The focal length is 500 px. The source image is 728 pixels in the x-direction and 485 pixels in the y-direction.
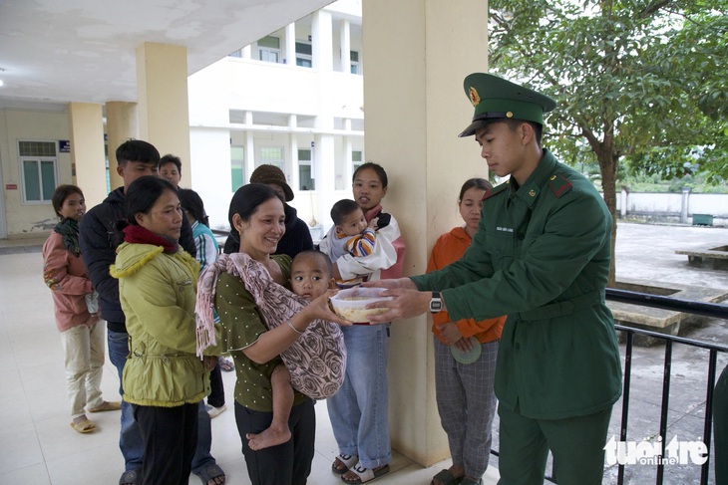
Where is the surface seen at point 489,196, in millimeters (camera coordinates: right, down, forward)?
(467, -171, 1873)

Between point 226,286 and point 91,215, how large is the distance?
1117 millimetres

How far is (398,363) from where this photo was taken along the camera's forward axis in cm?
271

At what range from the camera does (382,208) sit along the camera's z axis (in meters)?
2.73

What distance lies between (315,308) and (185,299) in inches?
29.4

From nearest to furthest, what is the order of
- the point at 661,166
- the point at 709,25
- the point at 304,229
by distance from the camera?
1. the point at 304,229
2. the point at 709,25
3. the point at 661,166

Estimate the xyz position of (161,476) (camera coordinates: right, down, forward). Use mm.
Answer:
(-755, 872, 1869)

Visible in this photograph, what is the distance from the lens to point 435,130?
2496mm

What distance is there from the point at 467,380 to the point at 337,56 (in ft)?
55.1

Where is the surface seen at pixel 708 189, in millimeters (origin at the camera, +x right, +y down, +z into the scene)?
(15297, -2347, 22297)

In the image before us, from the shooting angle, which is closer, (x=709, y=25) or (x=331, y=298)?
(x=331, y=298)

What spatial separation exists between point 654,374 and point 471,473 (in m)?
3.54

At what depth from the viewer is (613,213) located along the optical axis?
6910 millimetres

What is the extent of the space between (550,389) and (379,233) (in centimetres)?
115

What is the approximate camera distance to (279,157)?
1620 centimetres

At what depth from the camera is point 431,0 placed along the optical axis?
7.98ft

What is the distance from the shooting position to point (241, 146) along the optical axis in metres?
15.2

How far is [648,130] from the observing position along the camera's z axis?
4.55 meters

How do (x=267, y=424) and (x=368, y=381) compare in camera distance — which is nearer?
(x=267, y=424)

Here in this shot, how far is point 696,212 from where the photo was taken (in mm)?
22719

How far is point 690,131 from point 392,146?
436 cm

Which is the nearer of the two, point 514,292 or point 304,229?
point 514,292

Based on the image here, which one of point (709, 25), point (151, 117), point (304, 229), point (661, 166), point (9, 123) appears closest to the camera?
point (304, 229)
